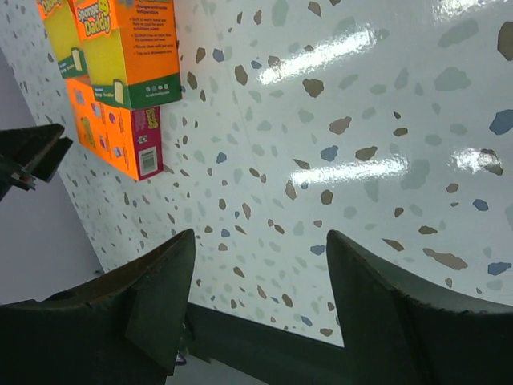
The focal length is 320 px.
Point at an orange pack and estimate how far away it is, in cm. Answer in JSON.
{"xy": [127, 36], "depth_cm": 28.6}
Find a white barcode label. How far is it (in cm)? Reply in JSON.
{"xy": [147, 156], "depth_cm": 40.4}
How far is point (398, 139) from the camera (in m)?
0.232
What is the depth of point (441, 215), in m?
0.233
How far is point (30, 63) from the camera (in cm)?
58.3
